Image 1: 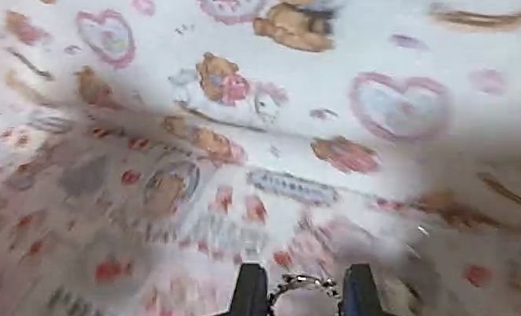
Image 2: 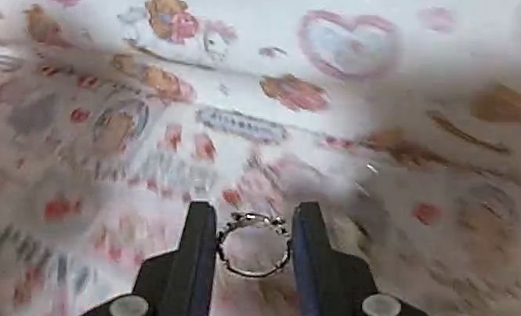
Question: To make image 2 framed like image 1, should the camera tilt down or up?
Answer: up

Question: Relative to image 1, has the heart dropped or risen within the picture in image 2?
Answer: risen

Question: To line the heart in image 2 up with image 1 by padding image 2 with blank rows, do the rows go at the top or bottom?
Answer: top

